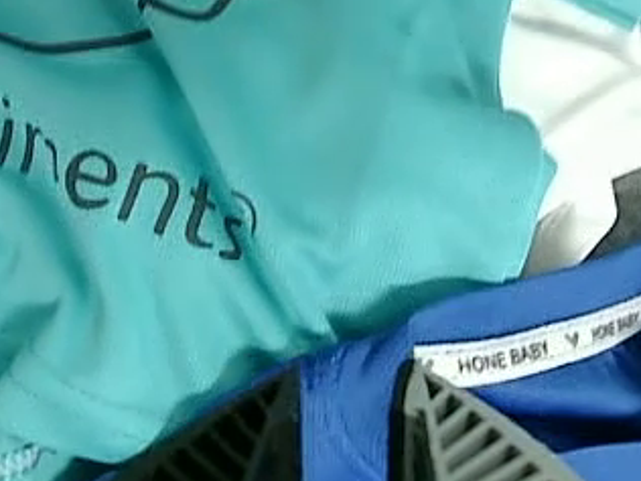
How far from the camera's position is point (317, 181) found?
0.23 metres

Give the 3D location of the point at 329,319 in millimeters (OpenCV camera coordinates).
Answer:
(2, 20, 233)

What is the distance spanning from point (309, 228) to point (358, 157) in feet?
0.07

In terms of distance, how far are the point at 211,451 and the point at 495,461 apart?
34 mm

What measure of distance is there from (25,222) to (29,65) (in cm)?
3.8

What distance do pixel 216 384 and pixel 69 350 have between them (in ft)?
0.12

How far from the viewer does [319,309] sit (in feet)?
0.75

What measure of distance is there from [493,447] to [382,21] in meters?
0.15

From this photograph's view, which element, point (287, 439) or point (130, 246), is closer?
point (287, 439)

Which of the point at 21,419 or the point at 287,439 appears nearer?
the point at 287,439

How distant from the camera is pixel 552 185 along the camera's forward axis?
259mm

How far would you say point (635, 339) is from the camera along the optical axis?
10.09 inches

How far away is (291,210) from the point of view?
224 millimetres

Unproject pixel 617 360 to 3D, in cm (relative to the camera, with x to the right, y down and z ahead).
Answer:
(8.2, 3.3, 25.3)

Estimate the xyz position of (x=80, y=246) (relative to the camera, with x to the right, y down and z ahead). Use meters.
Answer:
(-0.056, 0.001, 0.216)

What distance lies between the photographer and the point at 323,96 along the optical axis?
0.762 feet

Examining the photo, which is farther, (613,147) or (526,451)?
(613,147)

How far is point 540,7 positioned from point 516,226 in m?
0.07

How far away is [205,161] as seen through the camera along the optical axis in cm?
22.6

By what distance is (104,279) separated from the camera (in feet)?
0.71

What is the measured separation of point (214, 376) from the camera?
22.6cm
